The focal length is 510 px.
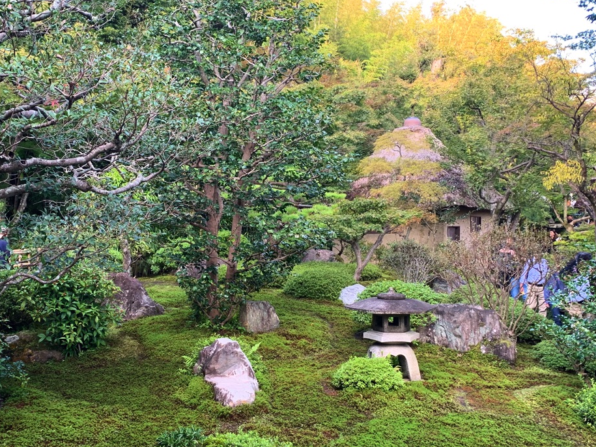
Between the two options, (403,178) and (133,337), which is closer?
(133,337)

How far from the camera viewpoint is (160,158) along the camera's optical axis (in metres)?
6.13

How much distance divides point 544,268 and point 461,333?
7.55ft

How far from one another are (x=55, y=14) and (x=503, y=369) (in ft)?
25.8

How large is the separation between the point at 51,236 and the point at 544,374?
7.27 m

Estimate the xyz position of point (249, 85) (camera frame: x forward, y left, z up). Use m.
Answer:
(9.47, 0.90, 2.48)

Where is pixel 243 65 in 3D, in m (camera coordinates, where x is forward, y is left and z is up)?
(10.26, 1.08, 3.08)

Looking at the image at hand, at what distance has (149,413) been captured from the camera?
232 inches

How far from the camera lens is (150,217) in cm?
726

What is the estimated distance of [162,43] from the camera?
356 inches

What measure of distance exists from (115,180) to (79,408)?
314 cm

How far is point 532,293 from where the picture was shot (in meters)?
9.96

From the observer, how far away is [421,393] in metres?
6.91

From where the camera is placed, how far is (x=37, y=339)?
25.7ft

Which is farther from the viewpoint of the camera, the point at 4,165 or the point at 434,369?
the point at 434,369

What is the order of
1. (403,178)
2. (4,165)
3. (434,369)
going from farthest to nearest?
(403,178) > (434,369) > (4,165)

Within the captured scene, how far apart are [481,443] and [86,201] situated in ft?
16.9

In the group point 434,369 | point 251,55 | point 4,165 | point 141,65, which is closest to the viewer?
point 4,165

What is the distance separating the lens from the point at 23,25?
5179 mm

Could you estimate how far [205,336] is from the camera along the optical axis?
342 inches

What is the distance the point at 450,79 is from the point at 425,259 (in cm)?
1277

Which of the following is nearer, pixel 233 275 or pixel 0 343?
pixel 0 343

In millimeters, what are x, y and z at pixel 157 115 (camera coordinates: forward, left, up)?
(5883, 1611, 1232)
